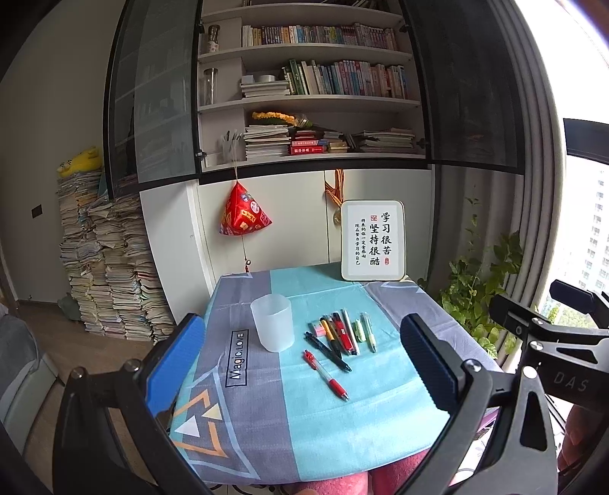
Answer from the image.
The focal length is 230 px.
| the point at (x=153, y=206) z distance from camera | 78.5 cm |
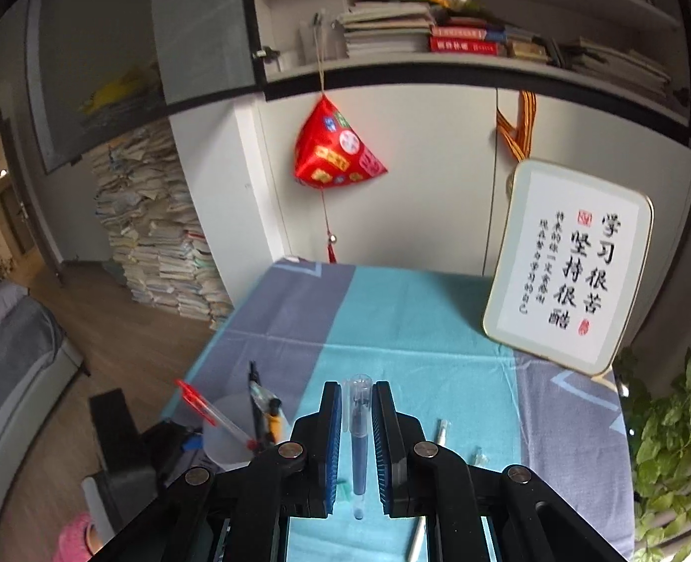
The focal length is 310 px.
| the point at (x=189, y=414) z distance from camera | 32.5 cm |
